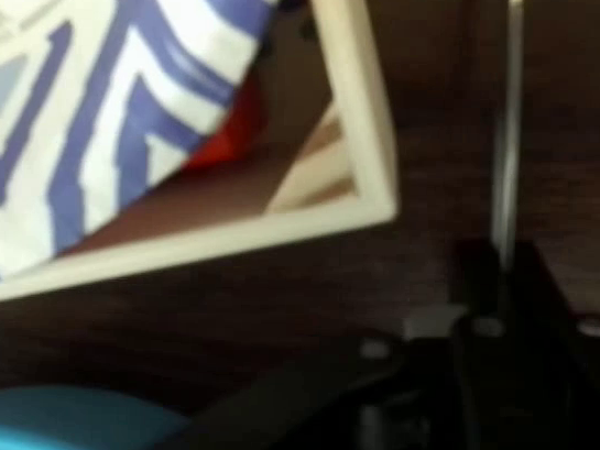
Question: What's the z-distance of point x=117, y=180 from the camera, in centimetres? Digits only.
Answer: 11.1

Question: camera distance: the silver ladle at x=513, y=50 less than point x=286, y=386? Reply YES or NO.
Answer: NO

Question: When you look at this picture and think about how far things are from the camera, which would you say is nearer, point x=469, y=428 or point x=533, y=30?
Answer: point x=469, y=428

Question: Would you say point x=31, y=142 is behind point x=554, y=150, depth-wise, from the camera's view? Reply YES or NO.
Answer: NO

Question: At what distance from the camera does point x=132, y=167 appear, in centimetres? Digits only.
Answer: 11.0

Question: Estimate the distance that separates the silver ladle at x=513, y=50 and point x=286, y=386. (Unit: centimetres) Digits only.
Answer: 9.2

